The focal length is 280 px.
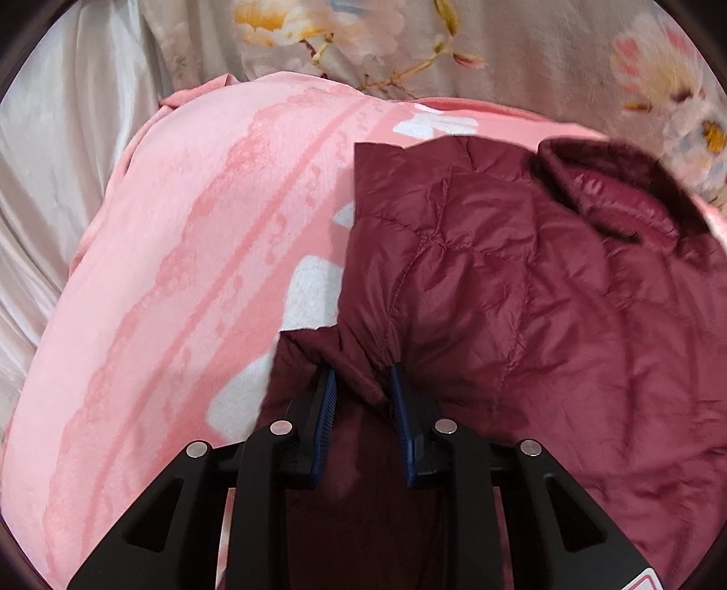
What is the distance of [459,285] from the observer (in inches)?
4.95

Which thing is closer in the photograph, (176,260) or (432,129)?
(176,260)

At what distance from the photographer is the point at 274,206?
203 millimetres

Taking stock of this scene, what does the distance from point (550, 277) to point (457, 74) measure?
13.21 inches

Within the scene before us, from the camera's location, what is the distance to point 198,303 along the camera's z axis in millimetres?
162

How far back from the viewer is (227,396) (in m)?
0.122

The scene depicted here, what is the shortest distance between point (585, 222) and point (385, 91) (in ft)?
1.183

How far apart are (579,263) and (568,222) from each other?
3.8 cm

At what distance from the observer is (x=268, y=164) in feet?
0.704

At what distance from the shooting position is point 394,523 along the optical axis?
0.281 feet

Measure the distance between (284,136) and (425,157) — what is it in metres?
0.137

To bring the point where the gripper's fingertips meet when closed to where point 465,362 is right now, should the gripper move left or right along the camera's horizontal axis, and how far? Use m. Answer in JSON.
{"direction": "right", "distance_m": 0.040}

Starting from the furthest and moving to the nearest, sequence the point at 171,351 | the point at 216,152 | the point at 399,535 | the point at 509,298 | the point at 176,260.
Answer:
the point at 216,152
the point at 176,260
the point at 171,351
the point at 509,298
the point at 399,535

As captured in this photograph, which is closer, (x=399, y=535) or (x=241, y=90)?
(x=399, y=535)

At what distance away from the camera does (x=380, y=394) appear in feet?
0.347

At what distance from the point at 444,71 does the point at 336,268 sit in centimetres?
34.5

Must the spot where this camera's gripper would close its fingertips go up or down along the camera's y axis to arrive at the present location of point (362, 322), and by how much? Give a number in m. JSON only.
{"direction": "up", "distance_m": 0.027}

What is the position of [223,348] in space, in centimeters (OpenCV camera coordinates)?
(-7.7, 2.4, 13.9)

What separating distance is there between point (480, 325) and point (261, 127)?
0.261 metres

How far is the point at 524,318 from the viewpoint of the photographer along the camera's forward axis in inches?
4.54

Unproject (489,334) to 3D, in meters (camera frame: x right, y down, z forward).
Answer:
(0.053, 0.013, 0.111)

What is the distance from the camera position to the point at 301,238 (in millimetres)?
185

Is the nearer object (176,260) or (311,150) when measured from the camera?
(176,260)

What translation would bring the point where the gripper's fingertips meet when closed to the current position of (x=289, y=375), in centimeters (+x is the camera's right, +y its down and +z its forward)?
(-3.4, -0.3, -1.0)

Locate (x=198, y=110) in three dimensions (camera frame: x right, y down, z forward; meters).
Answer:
(-0.210, -0.246, 0.247)

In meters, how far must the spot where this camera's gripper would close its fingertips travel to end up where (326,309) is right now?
0.043

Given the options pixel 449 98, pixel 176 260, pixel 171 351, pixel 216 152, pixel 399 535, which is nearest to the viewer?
pixel 399 535
